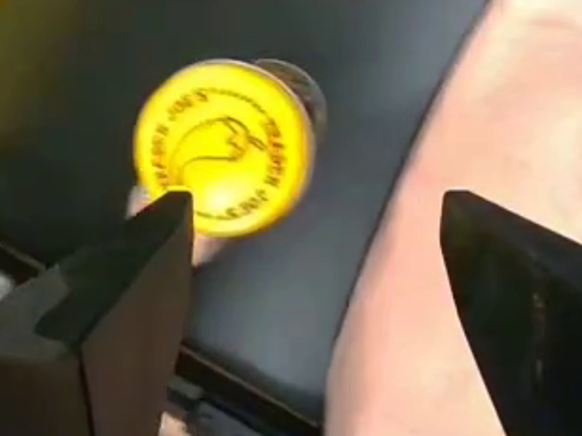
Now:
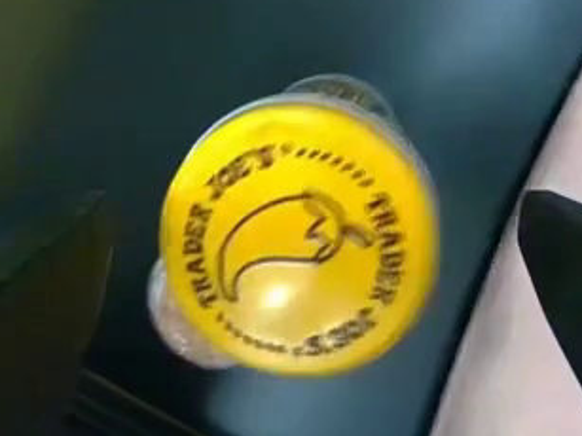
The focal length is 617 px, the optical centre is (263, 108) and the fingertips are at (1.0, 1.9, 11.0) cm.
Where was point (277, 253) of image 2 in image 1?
[208, 154]
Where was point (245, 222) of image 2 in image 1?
[189, 133]
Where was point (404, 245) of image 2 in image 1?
[285, 151]
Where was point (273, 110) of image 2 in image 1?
[212, 66]
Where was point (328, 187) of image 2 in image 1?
[240, 114]
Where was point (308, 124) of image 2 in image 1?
[231, 75]
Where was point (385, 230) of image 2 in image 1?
[273, 141]
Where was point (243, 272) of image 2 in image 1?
[186, 165]
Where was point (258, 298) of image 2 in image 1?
[196, 182]
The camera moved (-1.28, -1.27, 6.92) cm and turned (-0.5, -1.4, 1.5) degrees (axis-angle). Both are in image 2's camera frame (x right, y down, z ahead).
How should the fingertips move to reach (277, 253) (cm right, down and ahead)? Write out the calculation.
Same point in image 1: (208, 154)
Lens distortion: small
With the camera's turn undone = (208, 154) rotated by (0.5, 1.4, -1.5) degrees = (224, 150)
Disparity in y = 150 - 253 = -103 px
Pixels from centre = 150 - 108 = 42 px
Depth = (focal length * move down - pixels from centre * move ahead) / disparity = (617 * (-1.27) - 42 * 6.92) / (-103) = (-783.59 - 290.64) / (-103) = -1074.23 / (-103) = 10.4 cm
Right of the camera = (x - centre x) * depth / focal length = (277 - 263) * 10.4 / 617 = 0.2 cm
Down from the camera = (y - centre y) * depth / focal length = (253 - 108) * 10.4 / 617 = 2.4 cm
Offset = (right, down, depth) - fingertips = (0.2, 2.4, 10.4) - (1.0, 1.9, 11.0) = (-0.8, 0.5, -0.6) cm
Between the fingers? yes
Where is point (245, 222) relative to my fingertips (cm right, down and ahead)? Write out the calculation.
Same point in image 1: (189, 133)
Lens distortion: small
With the camera's turn undone = (189, 133) rotated by (0.5, 1.4, -1.5) degrees = (205, 129)
Disparity in y = 129 - 222 = -93 px
Pixels from centre = 129 - 108 = 21 px
Depth = (focal length * move down - pixels from centre * move ahead) / disparity = (617 * (-1.27) - 21 * 6.92) / (-93) = (-783.59 - 145.32) / (-93) = -928.91 / (-93) = 10.0 cm
Right of the camera = (x - centre x) * depth / focal length = (245 - 263) * 10.0 / 617 = -0.3 cm
Down from the camera = (y - centre y) * depth / focal length = (222 - 108) * 10.0 / 617 = 1.8 cm
Offset = (right, down, depth) - fingertips = (-0.3, 1.8, 10.0) - (1.0, 1.9, 11.0) = (-1.3, -0.1, -1.0) cm
Between the fingers? yes
